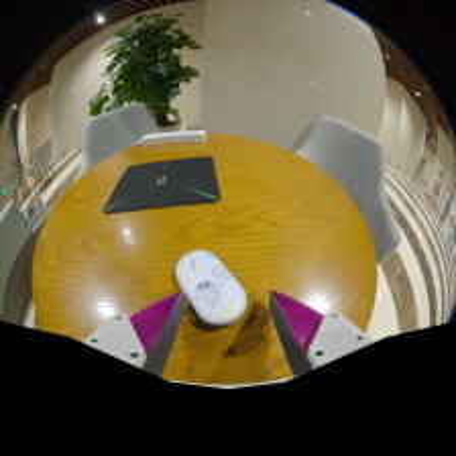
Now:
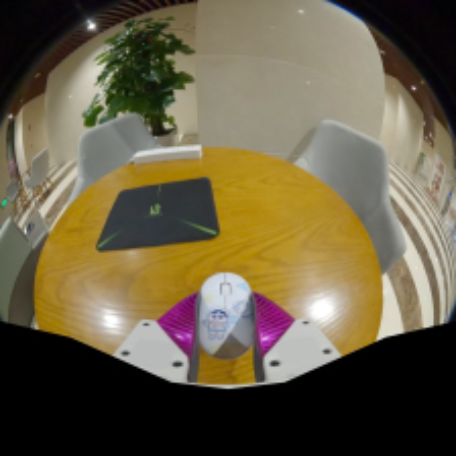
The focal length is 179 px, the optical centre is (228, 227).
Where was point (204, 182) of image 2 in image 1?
[207, 159]
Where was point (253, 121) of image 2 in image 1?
[255, 113]
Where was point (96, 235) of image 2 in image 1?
[104, 201]
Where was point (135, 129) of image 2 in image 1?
[140, 117]
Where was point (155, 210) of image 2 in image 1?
[161, 180]
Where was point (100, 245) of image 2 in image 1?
[107, 208]
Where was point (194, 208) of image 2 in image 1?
[197, 179]
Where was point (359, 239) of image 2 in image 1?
[351, 214]
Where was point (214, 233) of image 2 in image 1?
[216, 198]
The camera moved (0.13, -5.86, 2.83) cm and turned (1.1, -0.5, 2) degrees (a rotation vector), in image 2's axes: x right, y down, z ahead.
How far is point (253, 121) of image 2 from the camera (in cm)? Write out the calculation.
Same point in image 1: (255, 113)
Lens distortion: too large to triangulate
Depth by eye ≈ 88.3 cm
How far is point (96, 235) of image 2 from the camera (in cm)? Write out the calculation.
Same point in image 1: (104, 201)
Lens distortion: too large to triangulate
Depth by eye ≈ 30.3 cm
